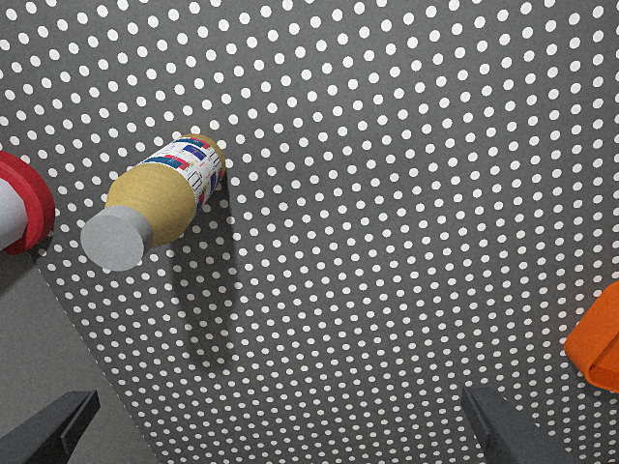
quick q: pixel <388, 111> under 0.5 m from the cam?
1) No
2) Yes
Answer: 2
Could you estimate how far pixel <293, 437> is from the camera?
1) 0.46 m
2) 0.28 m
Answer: 1
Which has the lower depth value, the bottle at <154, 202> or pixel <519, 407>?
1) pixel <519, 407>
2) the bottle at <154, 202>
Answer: 2
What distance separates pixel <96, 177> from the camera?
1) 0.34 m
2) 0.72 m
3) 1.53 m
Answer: 1
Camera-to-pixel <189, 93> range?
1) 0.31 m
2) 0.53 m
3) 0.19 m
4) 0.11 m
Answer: 1
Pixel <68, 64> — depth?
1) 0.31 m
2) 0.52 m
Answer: 1
